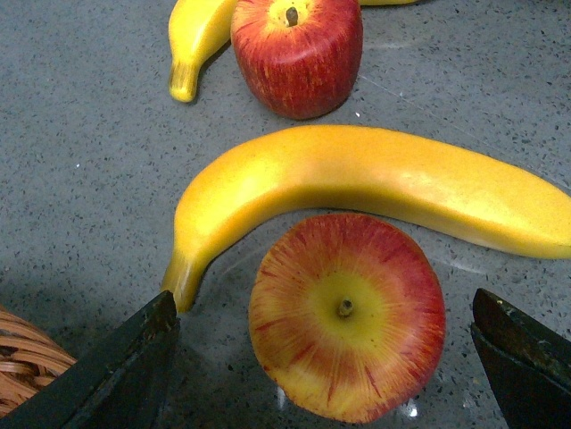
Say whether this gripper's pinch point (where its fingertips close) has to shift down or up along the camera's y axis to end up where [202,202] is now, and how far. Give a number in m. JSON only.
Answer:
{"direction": "up", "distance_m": 0.029}

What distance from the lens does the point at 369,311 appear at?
0.109 meters

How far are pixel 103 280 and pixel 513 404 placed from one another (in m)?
0.188

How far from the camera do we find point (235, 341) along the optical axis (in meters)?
0.172

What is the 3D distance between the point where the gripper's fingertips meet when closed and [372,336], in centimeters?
2.2

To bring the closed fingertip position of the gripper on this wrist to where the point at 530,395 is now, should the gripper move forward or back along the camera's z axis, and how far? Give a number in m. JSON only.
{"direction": "back", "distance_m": 0.023}

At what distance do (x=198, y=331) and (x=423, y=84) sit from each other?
0.615ft

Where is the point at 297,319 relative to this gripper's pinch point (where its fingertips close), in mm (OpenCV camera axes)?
(-5, 9, 7)

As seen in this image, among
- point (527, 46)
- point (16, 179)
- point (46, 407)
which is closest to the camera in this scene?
point (46, 407)

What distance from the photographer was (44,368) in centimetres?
11.4

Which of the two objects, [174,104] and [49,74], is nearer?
[174,104]

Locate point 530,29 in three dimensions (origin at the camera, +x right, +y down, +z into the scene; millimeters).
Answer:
(148, -115, 214)

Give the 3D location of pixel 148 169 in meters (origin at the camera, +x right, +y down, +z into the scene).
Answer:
(-0.084, -0.031, 0.218)

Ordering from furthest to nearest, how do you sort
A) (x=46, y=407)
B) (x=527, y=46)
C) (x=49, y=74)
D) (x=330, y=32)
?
(x=49, y=74), (x=527, y=46), (x=330, y=32), (x=46, y=407)

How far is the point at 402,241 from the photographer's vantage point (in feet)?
0.378

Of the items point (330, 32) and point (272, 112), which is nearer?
point (330, 32)

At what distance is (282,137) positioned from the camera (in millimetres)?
168

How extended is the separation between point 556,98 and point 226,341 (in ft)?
0.717

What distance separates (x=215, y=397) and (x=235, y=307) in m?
0.041

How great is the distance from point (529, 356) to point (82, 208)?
22.6 cm

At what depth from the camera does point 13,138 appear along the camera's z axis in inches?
9.71

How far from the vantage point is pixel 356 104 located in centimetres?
21.3

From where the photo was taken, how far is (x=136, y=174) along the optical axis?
8.58 inches

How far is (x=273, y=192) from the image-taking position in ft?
0.550

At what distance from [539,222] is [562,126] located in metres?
0.082

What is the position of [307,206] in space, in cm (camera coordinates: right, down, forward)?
(1.1, -0.7, 17.9)

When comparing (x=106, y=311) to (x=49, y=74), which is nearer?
(x=106, y=311)
